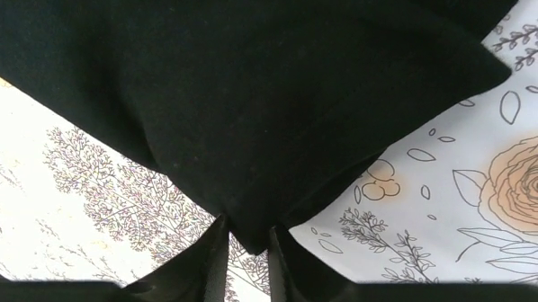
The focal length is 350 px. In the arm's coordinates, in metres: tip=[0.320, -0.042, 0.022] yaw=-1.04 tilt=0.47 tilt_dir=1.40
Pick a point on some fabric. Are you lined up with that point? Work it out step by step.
Fabric: at (443, 210)
Where the gripper would land: (247, 221)
Gap right in the image ~ 0.072 m
Gap up in the image ~ 0.019 m
Image right, in the arm's axes = (cos(yaw), sin(yaw)) = (cos(-1.04), sin(-1.04)) = (0.506, -0.862)
Image up, in the arm's axes = (-sin(yaw), cos(yaw)) = (0.862, 0.506)
Move = gap right * image right + gap up * image up = 0.072 * (0.506, -0.862) + 0.019 * (0.862, 0.506) = (0.053, -0.052) m
Target = tip + move = (0.320, -0.042) + (0.053, -0.052) = (0.373, -0.094) m
Distance to move = sqrt(0.053**2 + (-0.052)**2) = 0.074 m
Lined up (within 0.02 m)? 0.074 >= 0.02, so no
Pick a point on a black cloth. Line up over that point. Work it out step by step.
Black cloth: at (255, 78)
Where the gripper would land: (247, 221)
Gap right in the image ~ 0.001 m
Gap up in the image ~ 0.060 m
Image right, in the arm's axes = (cos(yaw), sin(yaw)) = (cos(-1.04), sin(-1.04)) = (0.506, -0.862)
Image up, in the arm's axes = (-sin(yaw), cos(yaw)) = (0.862, 0.506)
Move = gap right * image right + gap up * image up = 0.001 * (0.506, -0.862) + 0.060 * (0.862, 0.506) = (0.052, 0.029) m
Target = tip + move = (0.320, -0.042) + (0.052, 0.029) = (0.372, -0.013) m
Distance to move = sqrt(0.052**2 + 0.029**2) = 0.060 m
Lined up to begin with (within 0.02 m)? 0.060 >= 0.02, so no
